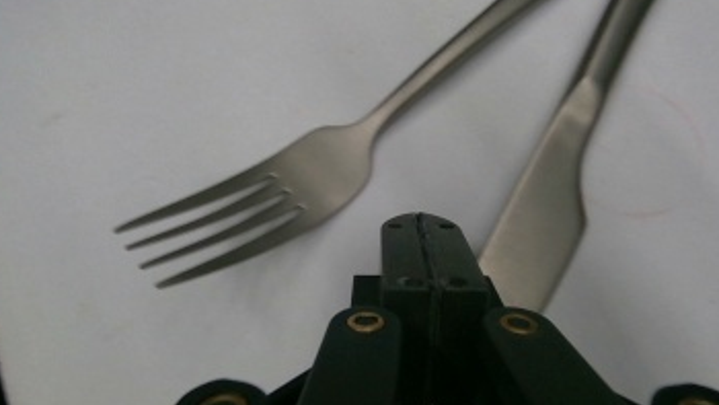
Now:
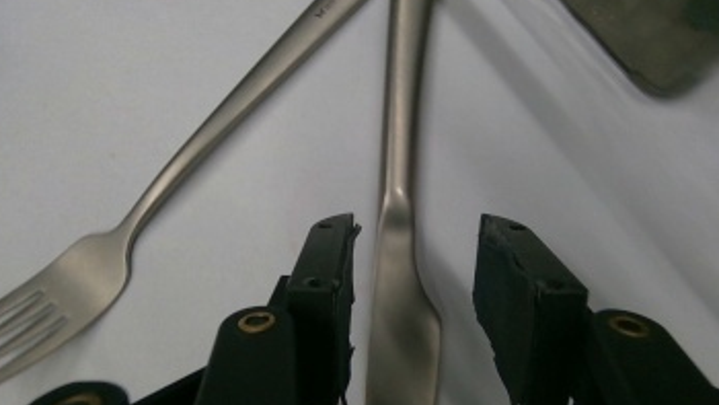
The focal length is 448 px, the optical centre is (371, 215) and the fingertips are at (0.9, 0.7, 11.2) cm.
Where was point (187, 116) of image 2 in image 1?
[437, 25]
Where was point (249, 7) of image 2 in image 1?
out of view
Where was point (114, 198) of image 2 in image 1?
[352, 93]
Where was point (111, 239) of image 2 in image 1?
[351, 133]
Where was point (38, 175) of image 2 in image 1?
[266, 62]
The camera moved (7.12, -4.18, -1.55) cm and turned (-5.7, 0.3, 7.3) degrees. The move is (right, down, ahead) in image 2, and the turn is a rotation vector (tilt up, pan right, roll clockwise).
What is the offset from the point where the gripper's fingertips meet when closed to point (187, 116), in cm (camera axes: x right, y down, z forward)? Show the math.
Match in image 1: (437, 25)
Lens distortion: small
Without the rotation = (437, 25) rotated by (5.7, -0.3, -7.3) degrees = (409, -37)
Shift in x = 409 − 187 = 222 px
Pixels from centre = 409 − 371 = 38 px
Depth = (focal length × move right − pixels from centre × move ahead) ÷ shift = (448 × 7.12 − 38 × (-1.55)) ÷ 222 = (3189.76 − (-58.9)) ÷ 222 = 3248.66 ÷ 222 = 14.6 cm
Right of the camera = (x − centre x) × depth ÷ focal length = (187 − 371) × 14.6 ÷ 448 = -6.0 cm
Down from the camera = (y − centre y) × depth ÷ focal length = (116 − 215) × 14.6 ÷ 448 = -3.2 cm
Offset = (right, down, depth) − fingertips = (-6.0, -3.2, 14.6) − (0.9, 0.7, 11.2) = (-6.9, -3.9, 3.4) cm
Between the fingers? no
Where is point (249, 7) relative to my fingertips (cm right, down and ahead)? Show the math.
Match in image 1: out of view, so can't triangulate
Depth by eye ≈ 15.1 cm
Right of the camera = (x − centre x) × depth ÷ focal length = (249 − 371) × 15.1 ÷ 448 = -4.1 cm
Down from the camera = (y − centre y) × depth ÷ focal length = (7 − 215) × 15.1 ÷ 448 = -7.0 cm
Offset = (right, down, depth) − fingertips = (-4.1, -7.0, 15.1) − (0.9, 0.7, 11.2) = (-5.0, -7.7, 3.9) cm
Between the fingers? no
